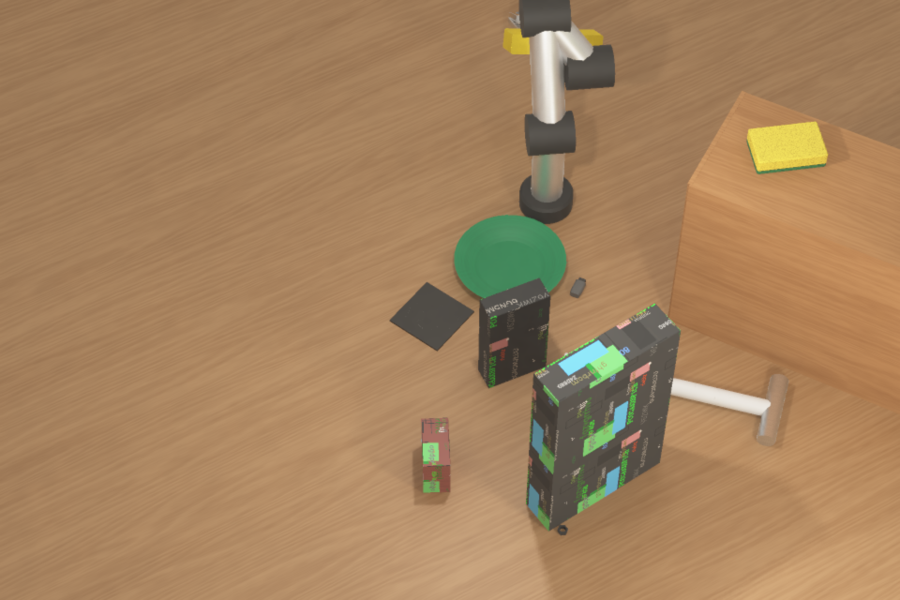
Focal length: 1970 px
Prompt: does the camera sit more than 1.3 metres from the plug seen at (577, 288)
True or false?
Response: True

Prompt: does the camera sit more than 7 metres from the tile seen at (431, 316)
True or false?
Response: False

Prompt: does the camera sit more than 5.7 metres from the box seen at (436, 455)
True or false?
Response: False

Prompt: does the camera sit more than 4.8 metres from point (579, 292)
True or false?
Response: False

